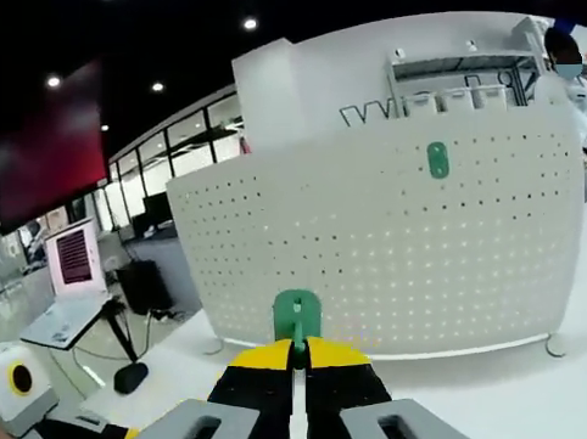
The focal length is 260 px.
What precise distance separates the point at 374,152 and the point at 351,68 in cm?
263.1

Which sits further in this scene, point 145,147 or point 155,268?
point 145,147

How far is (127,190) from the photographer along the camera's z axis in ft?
16.325

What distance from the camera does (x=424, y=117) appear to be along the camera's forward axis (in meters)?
0.266

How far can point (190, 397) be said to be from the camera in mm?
360

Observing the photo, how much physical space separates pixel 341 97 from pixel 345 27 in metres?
0.880

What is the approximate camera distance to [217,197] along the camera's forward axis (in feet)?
1.383

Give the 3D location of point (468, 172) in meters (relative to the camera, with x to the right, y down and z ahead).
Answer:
(0.215, -0.059, 0.261)

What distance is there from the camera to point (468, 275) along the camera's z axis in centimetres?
29.2

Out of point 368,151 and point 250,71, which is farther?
point 250,71

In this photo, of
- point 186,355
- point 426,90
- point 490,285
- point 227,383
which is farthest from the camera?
point 426,90

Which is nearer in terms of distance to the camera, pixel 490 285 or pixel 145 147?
pixel 490 285

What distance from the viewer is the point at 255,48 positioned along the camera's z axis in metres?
2.560

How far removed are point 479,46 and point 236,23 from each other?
2.751 m

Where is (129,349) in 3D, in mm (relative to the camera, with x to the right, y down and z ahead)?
(-616, 487, 731)

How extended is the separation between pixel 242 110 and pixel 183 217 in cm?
260.6

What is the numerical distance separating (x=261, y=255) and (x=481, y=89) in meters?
2.222

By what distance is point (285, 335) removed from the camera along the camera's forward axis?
12.8cm

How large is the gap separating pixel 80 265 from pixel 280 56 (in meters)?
2.695

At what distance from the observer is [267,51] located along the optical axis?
2.444m

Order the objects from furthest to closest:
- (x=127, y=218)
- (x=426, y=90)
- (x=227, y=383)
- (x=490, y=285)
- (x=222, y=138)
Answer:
(x=127, y=218)
(x=222, y=138)
(x=426, y=90)
(x=490, y=285)
(x=227, y=383)

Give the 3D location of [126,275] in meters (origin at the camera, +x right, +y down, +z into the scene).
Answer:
(-1.807, 0.602, 2.311)

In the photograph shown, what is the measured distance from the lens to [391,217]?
0.318 meters
